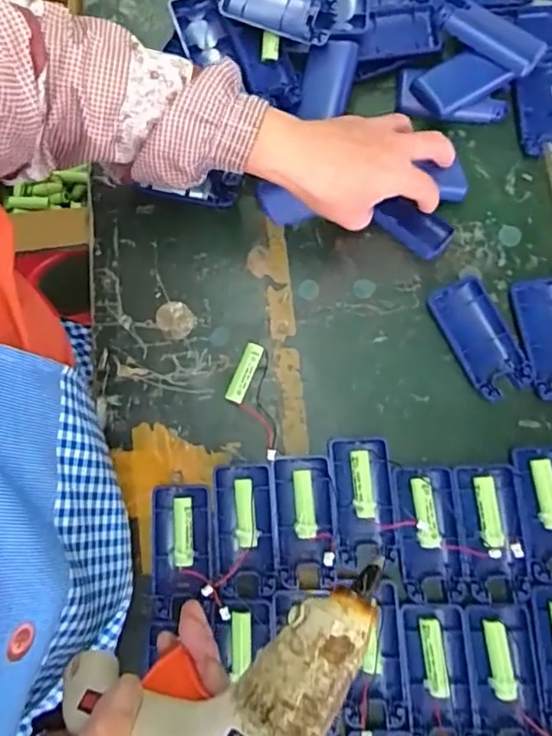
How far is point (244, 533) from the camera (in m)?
0.426
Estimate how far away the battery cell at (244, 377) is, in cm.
46.9
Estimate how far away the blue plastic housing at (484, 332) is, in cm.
46.3
